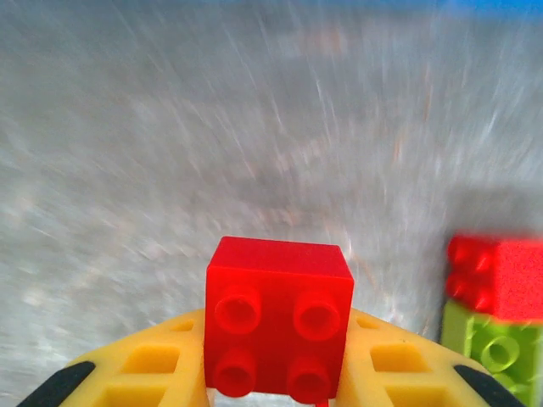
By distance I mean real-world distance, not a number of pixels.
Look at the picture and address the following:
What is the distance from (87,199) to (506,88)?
20.5 centimetres

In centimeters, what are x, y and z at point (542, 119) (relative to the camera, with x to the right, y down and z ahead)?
(13.0, -4.0, 15.6)

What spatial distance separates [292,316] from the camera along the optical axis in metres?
0.068

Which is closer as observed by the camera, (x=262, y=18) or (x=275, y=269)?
(x=275, y=269)

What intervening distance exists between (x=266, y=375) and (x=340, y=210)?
0.327 feet

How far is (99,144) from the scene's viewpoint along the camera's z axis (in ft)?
0.516

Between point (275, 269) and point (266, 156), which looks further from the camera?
point (266, 156)

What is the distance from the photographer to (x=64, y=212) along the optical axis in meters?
0.159

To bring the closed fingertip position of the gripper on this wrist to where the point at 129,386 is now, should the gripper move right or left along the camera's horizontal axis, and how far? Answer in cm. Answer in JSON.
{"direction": "left", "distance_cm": 2.5}

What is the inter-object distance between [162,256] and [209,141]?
5.9 centimetres

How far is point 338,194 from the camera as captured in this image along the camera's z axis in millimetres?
158

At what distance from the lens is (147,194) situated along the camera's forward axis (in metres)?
0.158

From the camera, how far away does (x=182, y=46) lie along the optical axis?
155mm

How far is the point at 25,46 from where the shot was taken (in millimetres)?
156

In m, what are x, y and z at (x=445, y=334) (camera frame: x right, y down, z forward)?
(0.082, 0.060, 0.152)

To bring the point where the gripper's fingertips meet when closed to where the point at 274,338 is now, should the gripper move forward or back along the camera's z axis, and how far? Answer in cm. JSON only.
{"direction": "back", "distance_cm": 2.4}

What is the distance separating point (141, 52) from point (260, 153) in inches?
2.90

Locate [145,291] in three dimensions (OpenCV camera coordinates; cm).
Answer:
(-5.9, 4.2, 16.0)

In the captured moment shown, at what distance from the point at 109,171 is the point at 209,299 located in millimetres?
115

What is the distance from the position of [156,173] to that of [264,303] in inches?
4.29

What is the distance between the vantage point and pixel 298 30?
15.5 centimetres

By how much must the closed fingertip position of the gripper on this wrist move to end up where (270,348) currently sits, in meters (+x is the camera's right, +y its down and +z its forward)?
(-0.001, -0.004, -0.024)

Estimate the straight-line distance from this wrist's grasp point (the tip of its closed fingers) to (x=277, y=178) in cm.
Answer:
7.9

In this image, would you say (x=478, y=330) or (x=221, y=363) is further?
(x=478, y=330)

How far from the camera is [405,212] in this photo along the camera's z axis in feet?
0.517
